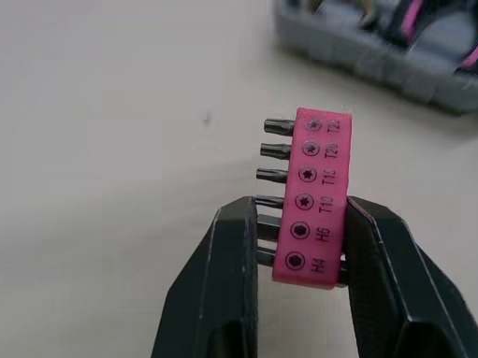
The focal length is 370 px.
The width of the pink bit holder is 16mm.
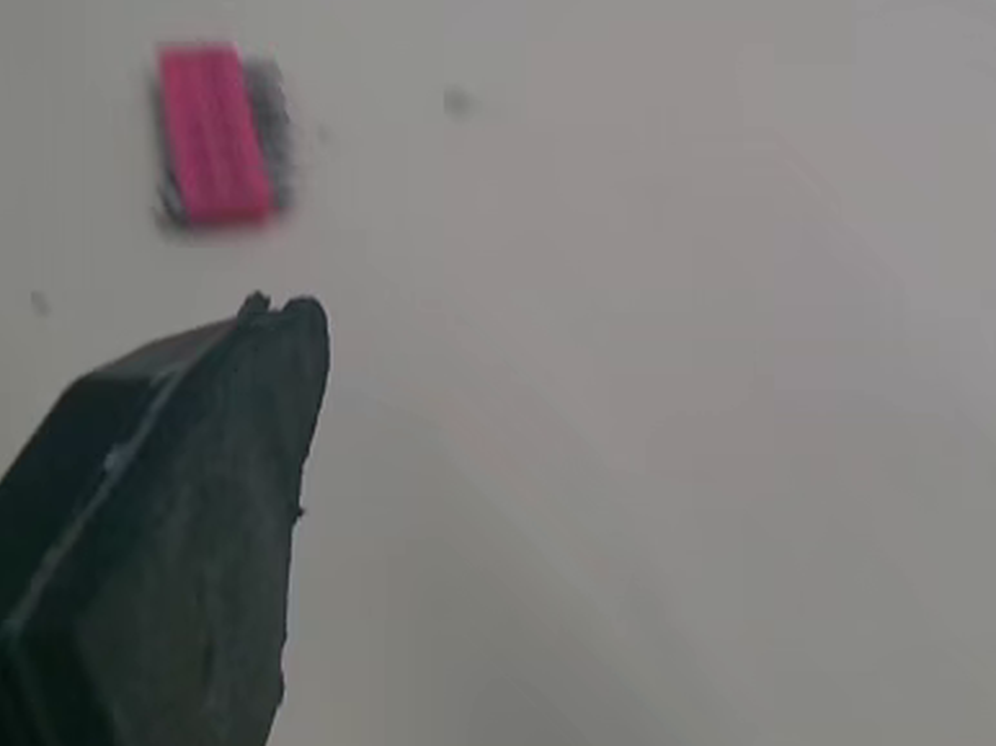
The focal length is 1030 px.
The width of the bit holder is 28mm.
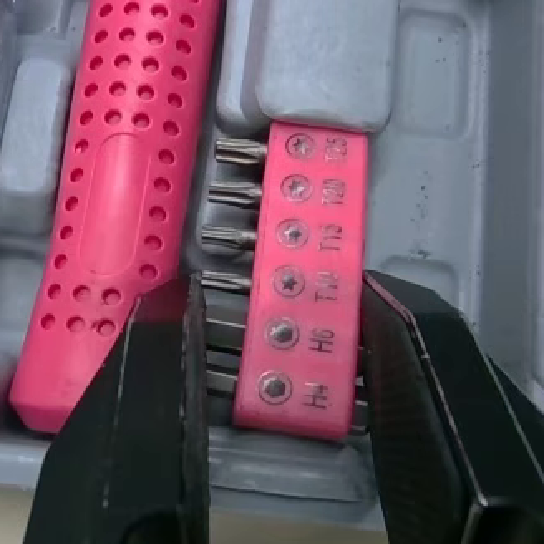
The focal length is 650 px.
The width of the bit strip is 16mm.
